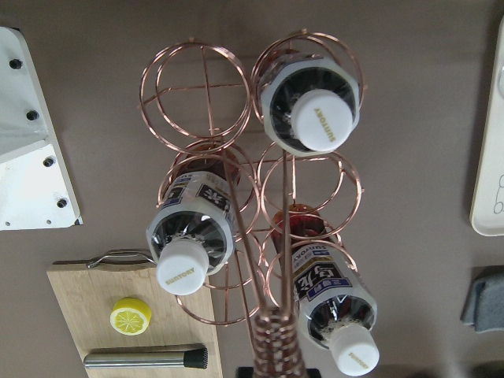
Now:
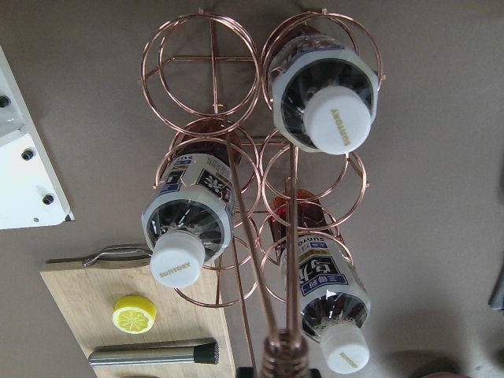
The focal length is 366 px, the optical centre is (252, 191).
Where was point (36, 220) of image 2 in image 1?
[49, 222]
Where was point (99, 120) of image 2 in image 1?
[113, 134]
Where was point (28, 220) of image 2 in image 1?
[42, 221]
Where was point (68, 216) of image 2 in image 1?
[77, 221]
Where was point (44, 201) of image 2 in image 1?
[58, 204]
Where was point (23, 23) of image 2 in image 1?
[55, 51]
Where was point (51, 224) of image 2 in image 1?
[62, 227]
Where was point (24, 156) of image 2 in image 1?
[45, 163]
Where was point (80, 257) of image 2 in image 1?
[85, 260]
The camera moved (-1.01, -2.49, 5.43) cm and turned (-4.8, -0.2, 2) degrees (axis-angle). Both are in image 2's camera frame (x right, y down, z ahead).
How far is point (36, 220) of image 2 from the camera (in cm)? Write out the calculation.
Same point in image 1: (49, 222)
Lens distortion: small
With the camera's turn undone = (49, 222) rotated by (4.8, 0.2, -2) degrees = (52, 198)
Disparity in y = 198 - 220 = -22 px
Pixels from centre = 198 - 191 = 7 px
Depth = (focal length * move down - pixels from centre * move ahead) / disparity = (366 * (-2.49) - 7 * 5.43) / (-22) = (-911.34 - 38.01) / (-22) = -949.35 / (-22) = 43.2 cm
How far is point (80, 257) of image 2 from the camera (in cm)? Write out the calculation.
Same point in image 1: (85, 260)
Lens distortion: small
With the camera's turn undone = (85, 260) rotated by (4.8, 0.2, -2) degrees = (91, 234)
Disparity in y = 234 - 257 = -23 px
Pixels from centre = 234 - 191 = 43 px
Depth = (focal length * move down - pixels from centre * move ahead) / disparity = (366 * (-2.49) - 43 * 5.43) / (-23) = (-911.34 - 233.49) / (-23) = -1144.83 / (-23) = 49.8 cm
